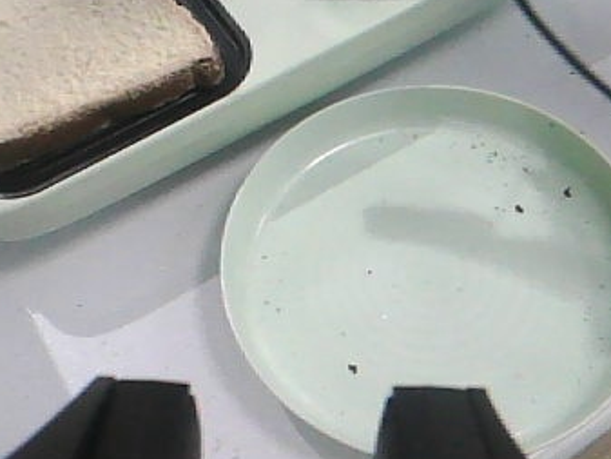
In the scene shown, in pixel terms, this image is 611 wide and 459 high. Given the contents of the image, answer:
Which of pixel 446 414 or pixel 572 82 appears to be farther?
pixel 572 82

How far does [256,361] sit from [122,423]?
0.868ft

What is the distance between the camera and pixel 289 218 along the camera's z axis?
0.41m

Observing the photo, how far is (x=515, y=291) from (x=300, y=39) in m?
0.15

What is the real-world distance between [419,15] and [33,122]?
18.0 cm

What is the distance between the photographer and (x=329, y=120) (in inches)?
16.75

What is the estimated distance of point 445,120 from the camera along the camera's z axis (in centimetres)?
43.4

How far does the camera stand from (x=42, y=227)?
38.4 centimetres

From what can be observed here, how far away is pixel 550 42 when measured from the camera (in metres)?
0.46

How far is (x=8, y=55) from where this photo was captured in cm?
38.3

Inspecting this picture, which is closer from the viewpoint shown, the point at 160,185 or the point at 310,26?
the point at 310,26

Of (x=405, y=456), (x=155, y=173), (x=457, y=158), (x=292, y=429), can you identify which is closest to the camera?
(x=405, y=456)

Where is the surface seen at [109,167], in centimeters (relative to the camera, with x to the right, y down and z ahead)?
(-8.2, -2.6, 37.2)

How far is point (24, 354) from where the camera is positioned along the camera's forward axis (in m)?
0.39

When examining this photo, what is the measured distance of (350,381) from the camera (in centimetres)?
37.3

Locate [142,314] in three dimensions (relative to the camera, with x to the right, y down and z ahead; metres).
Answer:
(-0.074, 0.038, 0.399)

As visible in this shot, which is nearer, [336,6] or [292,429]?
[292,429]

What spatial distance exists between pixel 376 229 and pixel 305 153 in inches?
2.01

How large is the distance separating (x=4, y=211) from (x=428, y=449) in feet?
0.98

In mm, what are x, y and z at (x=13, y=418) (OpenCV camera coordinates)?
(-124, 80, 378)

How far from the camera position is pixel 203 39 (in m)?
0.38

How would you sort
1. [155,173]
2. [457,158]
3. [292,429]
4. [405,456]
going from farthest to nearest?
[457,158] → [155,173] → [292,429] → [405,456]

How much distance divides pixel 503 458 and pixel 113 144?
0.30 metres
